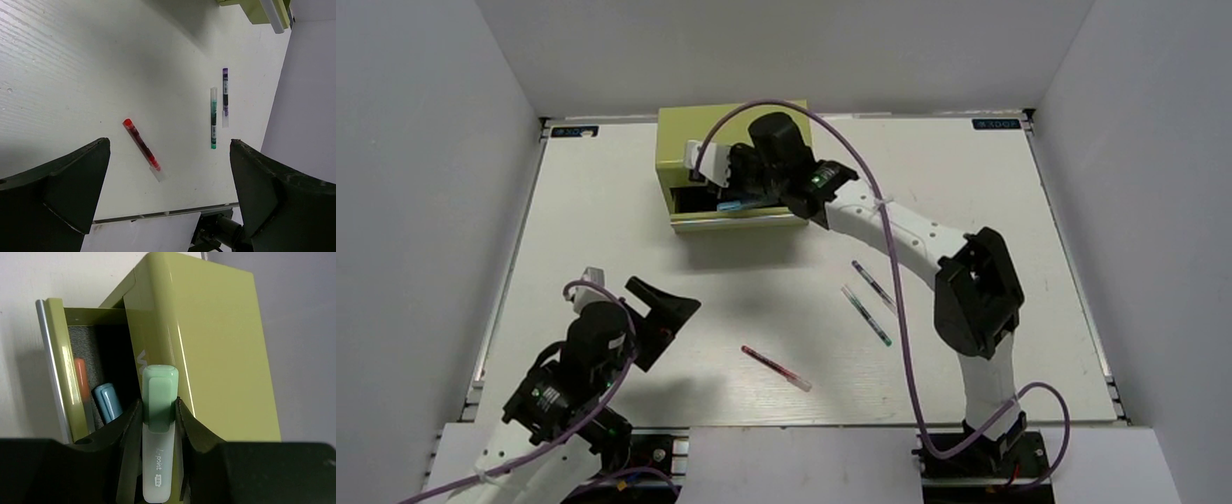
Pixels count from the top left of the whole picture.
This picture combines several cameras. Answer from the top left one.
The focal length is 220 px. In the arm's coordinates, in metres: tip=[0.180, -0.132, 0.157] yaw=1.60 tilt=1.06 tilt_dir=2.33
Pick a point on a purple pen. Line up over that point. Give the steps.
Purple pen: pixel (225, 97)
Where the gripper would land: (62, 113)
Gap right in the image ≈ 0.355 m
Gap up in the image ≈ -0.028 m, after correcting for the viewing angle (in raw pixels, the point is above the landing spot)
Image right, in the arm's axes = (cos(yaw), sin(yaw)) = (cos(1.60), sin(1.60)) = (-0.029, 1.000)
Image up, in the arm's axes = (-sin(yaw), cos(yaw)) = (-1.000, -0.029)
Move = gap right × image right + gap up × image up = 0.355 × (-0.029, 1.000) + (-0.028) × (-1.000, -0.029) = (0.018, 0.356) m
New position = tip + move = (0.180, -0.132) + (0.018, 0.356) = (0.198, 0.224) m
Distance to move = √(0.018² + 0.356²) = 0.356 m
Lined up already (within 0.02 m)? 0.356 ≥ 0.02, so no
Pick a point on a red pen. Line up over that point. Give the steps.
Red pen: pixel (142, 148)
Where the gripper would land: (62, 113)
Gap right in the image ≈ 0.108 m
Gap up in the image ≈ -0.075 m
Image right, in the arm's axes = (cos(yaw), sin(yaw)) = (cos(1.60), sin(1.60)) = (-0.029, 1.000)
Image up, in the arm's axes = (-sin(yaw), cos(yaw)) = (-1.000, -0.029)
Move = gap right × image right + gap up × image up = 0.108 × (-0.029, 1.000) + (-0.075) × (-1.000, -0.029) = (0.072, 0.110) m
New position = tip + move = (0.180, -0.132) + (0.072, 0.110) = (0.252, -0.022) m
Distance to move = √(0.072² + 0.110²) = 0.131 m
Lined up already (within 0.02 m)? 0.131 ≥ 0.02, so no
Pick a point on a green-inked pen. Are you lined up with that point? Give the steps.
Green-inked pen: pixel (214, 118)
Where the gripper would land: (62, 113)
Gap right in the image ≈ 0.310 m
Gap up in the image ≈ -0.069 m
Image right, in the arm's axes = (cos(yaw), sin(yaw)) = (cos(1.60), sin(1.60)) = (-0.029, 1.000)
Image up, in the arm's axes = (-sin(yaw), cos(yaw)) = (-1.000, -0.029)
Move = gap right × image right + gap up × image up = 0.310 × (-0.029, 1.000) + (-0.069) × (-1.000, -0.029) = (0.060, 0.312) m
New position = tip + move = (0.180, -0.132) + (0.060, 0.312) = (0.240, 0.180) m
Distance to move = √(0.060² + 0.312²) = 0.318 m
Lined up (within 0.02 m)? 0.318 ≥ 0.02, so no
